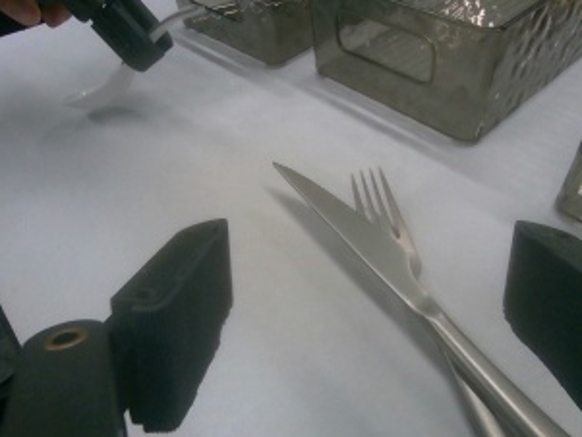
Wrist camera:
**Question:** Along the viewing direction, how far away is the steel knife seen at [354, 233] (mm)? Format: JSON
**Answer:** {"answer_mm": 212}

**Question:** Distance of the surface at [136, 62] from the lens (mm)? Format: JSON
**Answer:** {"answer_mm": 293}

**Question:** Depth to the surface at [569, 403], please. [mm] Format: JSON
**Answer:** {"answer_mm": 156}

**Question:** Which is nearer to us in this shot, the surface at [155, 335] or the surface at [2, 234]? Format: JSON
**Answer:** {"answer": "surface at [155, 335]"}

**Question:** Estimate the real-world distance between the steel knife seen at [354, 233] and the surface at [468, 147]. [mm] Format: JSON
**Answer:** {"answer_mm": 108}

**Question:** Tell me the distance from the viewpoint to the surface at [559, 93]. [mm] Format: JSON
**Answer:** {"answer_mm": 286}

